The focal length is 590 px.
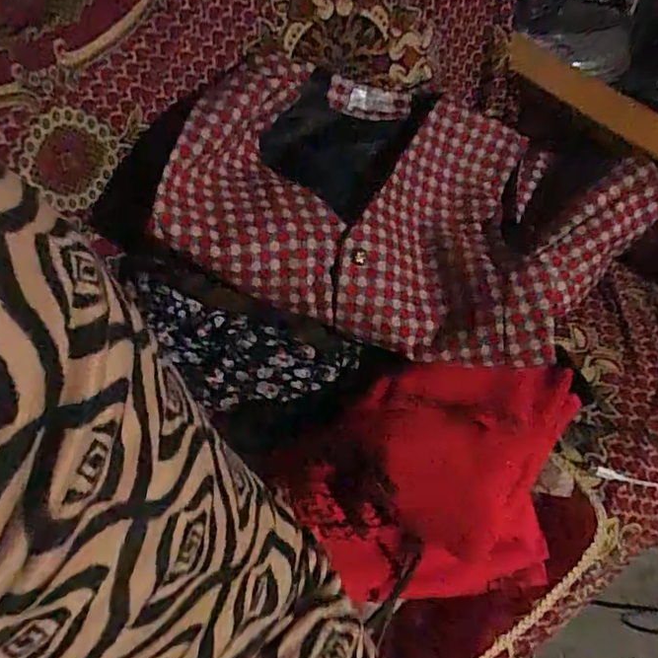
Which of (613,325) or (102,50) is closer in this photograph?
(102,50)

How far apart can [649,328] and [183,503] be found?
59.0 cm

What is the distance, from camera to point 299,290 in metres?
0.552

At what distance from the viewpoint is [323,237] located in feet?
1.787

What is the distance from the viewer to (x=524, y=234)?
61.9 cm

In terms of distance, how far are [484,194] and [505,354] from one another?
0.194 metres

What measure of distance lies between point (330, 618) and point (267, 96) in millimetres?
471

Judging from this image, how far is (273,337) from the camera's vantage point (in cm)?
59.6

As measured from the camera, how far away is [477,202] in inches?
24.93

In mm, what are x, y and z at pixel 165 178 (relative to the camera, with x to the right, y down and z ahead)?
(-144, -133, 515)

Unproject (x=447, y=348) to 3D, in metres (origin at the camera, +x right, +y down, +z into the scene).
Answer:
(0.112, 0.018, 0.560)

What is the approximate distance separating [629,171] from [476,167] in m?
0.156

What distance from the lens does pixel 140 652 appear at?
19.6 centimetres

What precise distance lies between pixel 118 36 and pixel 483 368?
0.446 m

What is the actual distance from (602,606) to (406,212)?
2.058 feet

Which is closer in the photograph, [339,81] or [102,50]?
[102,50]

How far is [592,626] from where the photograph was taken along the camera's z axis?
2.675 ft

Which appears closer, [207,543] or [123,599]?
[123,599]

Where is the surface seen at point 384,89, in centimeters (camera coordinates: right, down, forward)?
(6.3, -27.2, 66.1)

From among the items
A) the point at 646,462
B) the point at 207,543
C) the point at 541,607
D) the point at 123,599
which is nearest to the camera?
the point at 123,599

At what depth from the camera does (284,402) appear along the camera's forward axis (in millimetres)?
574

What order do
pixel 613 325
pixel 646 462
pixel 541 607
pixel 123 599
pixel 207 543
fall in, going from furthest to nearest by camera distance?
1. pixel 613 325
2. pixel 646 462
3. pixel 541 607
4. pixel 207 543
5. pixel 123 599

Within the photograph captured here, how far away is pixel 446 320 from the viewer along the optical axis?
1.863 ft
